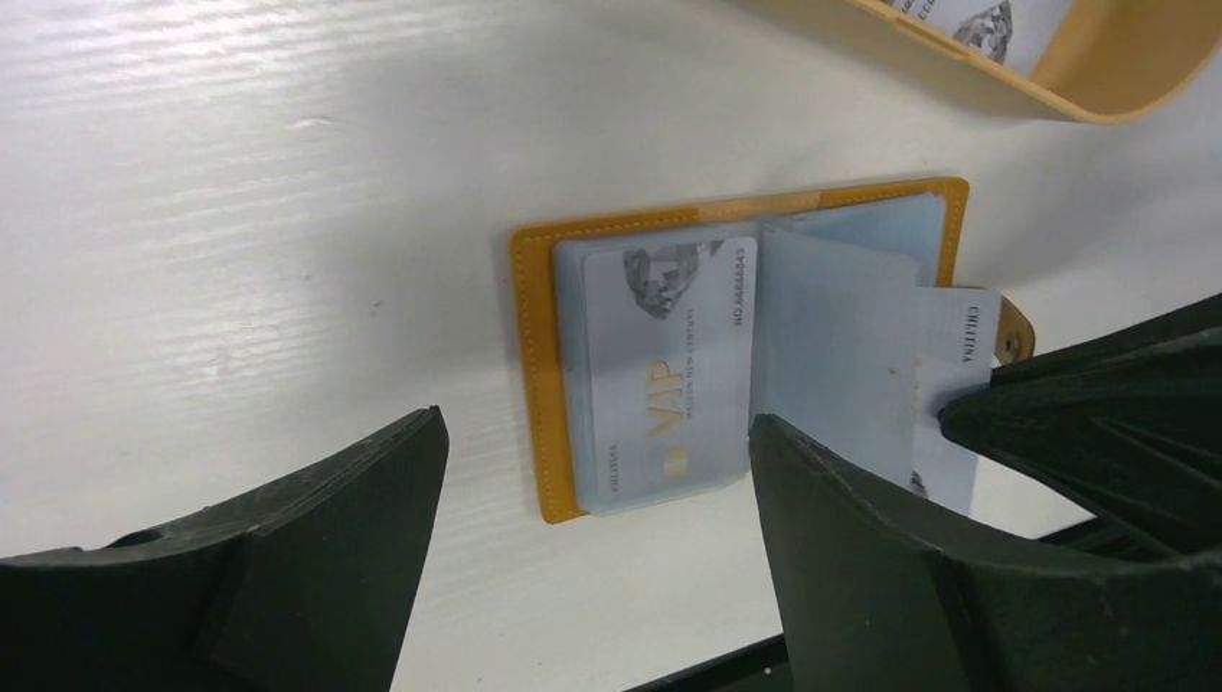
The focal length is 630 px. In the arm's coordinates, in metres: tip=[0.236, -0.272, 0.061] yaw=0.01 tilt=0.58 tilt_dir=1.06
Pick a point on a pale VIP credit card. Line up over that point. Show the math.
Pale VIP credit card: at (667, 294)
Going straight down, the gripper lands at: (559, 353)
Error right in the picture ≈ 0.032 m
Error up in the picture ≈ 0.017 m
Picture right, in the arm's axes = (cos(yaw), sin(yaw)) = (cos(0.01), sin(0.01)) = (1.000, 0.010)
Picture up, in the arm's axes = (-sin(yaw), cos(yaw)) = (-0.010, 1.000)
Move = error right · picture right + error up · picture up = 0.032 · (1.000, 0.010) + 0.017 · (-0.010, 1.000) = (0.032, 0.017) m
New position = tip + move = (0.236, -0.272) + (0.032, 0.017) = (0.268, -0.255) m
Distance to move = √(0.032² + 0.017²) = 0.036 m
Lined up already (within 0.02 m)? 0.036 ≥ 0.02, so no
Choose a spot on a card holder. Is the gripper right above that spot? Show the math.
Card holder: at (931, 248)
Going straight down, the gripper lands at: (559, 353)
Error right in the picture ≈ 0.130 m
Error up in the picture ≈ 0.024 m
Picture right, in the arm's axes = (cos(yaw), sin(yaw)) = (cos(0.01), sin(0.01)) = (1.000, 0.010)
Picture up, in the arm's axes = (-sin(yaw), cos(yaw)) = (-0.010, 1.000)
Move = error right · picture right + error up · picture up = 0.130 · (1.000, 0.010) + 0.024 · (-0.010, 1.000) = (0.130, 0.025) m
New position = tip + move = (0.236, -0.272) + (0.130, 0.025) = (0.366, -0.247) m
Distance to move = √(0.130² + 0.025²) = 0.132 m
Lined up (within 0.02 m)? 0.132 ≥ 0.02, so no
